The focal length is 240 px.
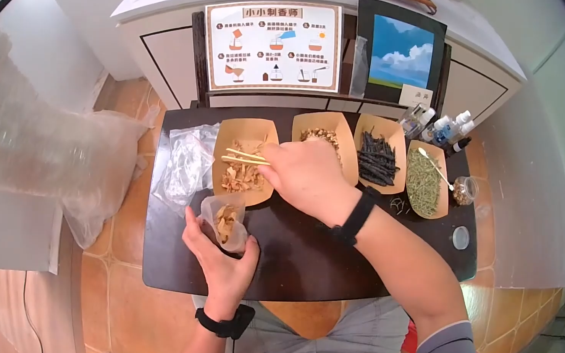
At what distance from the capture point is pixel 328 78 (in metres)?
0.490

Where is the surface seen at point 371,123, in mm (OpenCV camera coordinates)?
(197, -118, 483)

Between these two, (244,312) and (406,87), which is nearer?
(244,312)

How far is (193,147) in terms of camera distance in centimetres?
43.0

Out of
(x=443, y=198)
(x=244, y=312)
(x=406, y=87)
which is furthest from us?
(x=406, y=87)

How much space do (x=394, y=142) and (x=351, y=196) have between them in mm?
276

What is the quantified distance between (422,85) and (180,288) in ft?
2.291

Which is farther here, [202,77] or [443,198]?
[202,77]

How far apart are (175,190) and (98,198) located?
0.711 meters

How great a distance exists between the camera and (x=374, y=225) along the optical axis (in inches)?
10.19

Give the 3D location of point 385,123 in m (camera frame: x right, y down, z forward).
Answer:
(0.233, -0.121, 0.484)

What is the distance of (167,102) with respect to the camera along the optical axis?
30.17 inches

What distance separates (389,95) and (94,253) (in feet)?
4.670

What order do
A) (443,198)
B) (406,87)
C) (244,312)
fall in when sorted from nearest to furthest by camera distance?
(244,312), (443,198), (406,87)

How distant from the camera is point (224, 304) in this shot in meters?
0.318

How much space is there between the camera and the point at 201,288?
0.378m

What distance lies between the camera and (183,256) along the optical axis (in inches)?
15.49

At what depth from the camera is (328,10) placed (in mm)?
406

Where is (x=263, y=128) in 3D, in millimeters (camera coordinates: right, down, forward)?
(-36, -94, 454)

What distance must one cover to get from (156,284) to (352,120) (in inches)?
19.77

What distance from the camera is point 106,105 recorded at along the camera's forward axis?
1.110 metres

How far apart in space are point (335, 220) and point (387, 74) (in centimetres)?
39.0

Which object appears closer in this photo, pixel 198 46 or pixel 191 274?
pixel 191 274
